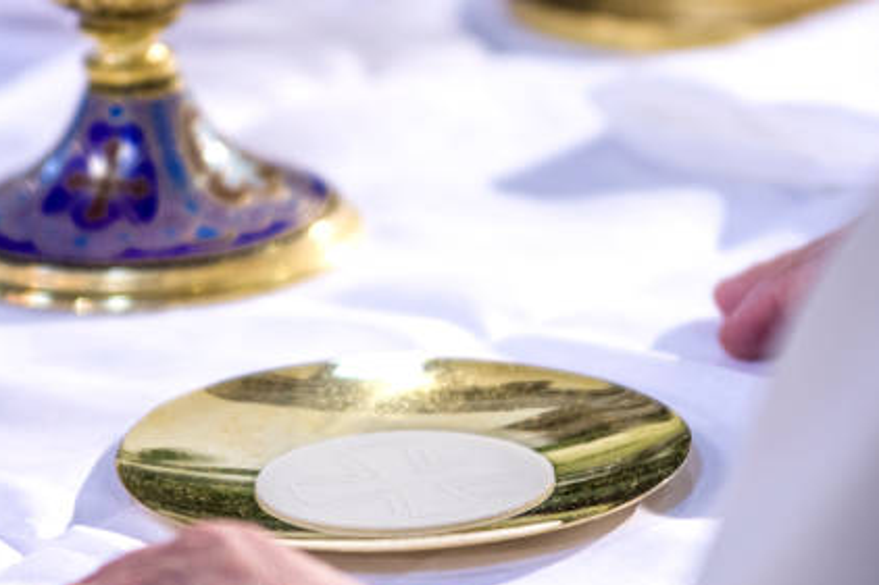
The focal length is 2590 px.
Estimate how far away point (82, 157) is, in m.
0.90
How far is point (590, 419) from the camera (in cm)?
70.8
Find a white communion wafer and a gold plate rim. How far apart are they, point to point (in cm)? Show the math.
White communion wafer: pixel (405, 481), depth ≈ 66.7 cm
Gold plate rim: pixel (419, 540), depth ≈ 63.3 cm
Difference in the image plane ≈ 1.4 cm
Depth difference = 66.7 − 63.3 = 3.4 cm
Total distance = √(difference in the image plane² + depth difference²) = √(1.4² + 3.4²) = 3.7 cm
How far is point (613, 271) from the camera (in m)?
0.88
